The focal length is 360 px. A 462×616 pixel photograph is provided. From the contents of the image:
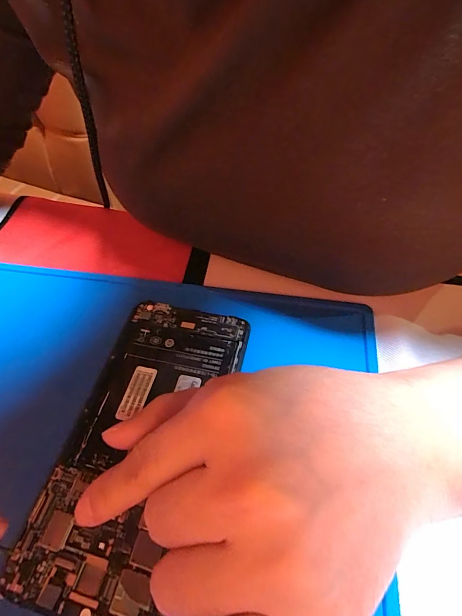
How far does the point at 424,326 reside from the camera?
21.8 cm

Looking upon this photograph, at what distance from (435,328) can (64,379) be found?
217 mm

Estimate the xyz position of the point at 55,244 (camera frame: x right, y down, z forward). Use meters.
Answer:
(-0.138, -0.050, 0.273)

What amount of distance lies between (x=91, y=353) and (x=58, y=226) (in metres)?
0.13

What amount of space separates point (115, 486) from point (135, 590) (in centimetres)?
3.8

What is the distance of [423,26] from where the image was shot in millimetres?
117

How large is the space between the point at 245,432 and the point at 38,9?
0.705ft

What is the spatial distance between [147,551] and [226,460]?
69 millimetres

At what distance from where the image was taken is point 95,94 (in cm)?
17.7

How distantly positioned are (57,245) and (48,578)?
0.21 meters

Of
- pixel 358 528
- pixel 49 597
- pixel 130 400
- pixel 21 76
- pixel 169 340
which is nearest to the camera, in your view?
pixel 358 528

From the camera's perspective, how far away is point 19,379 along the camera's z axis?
0.19 meters

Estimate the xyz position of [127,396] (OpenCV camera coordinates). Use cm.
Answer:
(-5.4, 4.6, 18.7)

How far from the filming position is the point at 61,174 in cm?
70.0

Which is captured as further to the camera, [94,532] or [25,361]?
[25,361]

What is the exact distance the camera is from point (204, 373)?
0.19m

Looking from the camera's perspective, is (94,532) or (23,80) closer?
(94,532)

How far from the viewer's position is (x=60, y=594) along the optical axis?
0.444 feet

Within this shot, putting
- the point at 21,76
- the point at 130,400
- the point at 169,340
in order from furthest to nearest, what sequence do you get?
the point at 21,76 → the point at 169,340 → the point at 130,400

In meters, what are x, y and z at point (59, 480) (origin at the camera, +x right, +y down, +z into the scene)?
(-0.078, 0.078, 0.160)

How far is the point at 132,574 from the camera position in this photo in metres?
0.14

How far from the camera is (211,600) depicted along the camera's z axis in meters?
0.11

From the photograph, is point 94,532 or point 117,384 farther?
point 117,384
